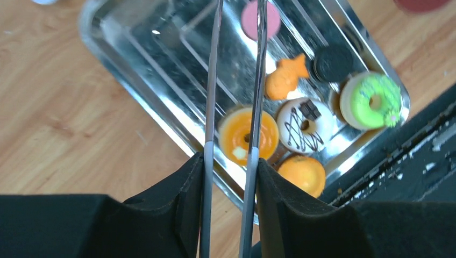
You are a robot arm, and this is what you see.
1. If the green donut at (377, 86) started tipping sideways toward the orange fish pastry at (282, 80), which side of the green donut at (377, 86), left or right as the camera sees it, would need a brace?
left
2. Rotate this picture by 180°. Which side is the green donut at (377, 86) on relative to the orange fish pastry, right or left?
left
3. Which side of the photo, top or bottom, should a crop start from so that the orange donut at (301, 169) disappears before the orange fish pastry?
bottom
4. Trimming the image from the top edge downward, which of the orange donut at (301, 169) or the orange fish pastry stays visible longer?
the orange donut
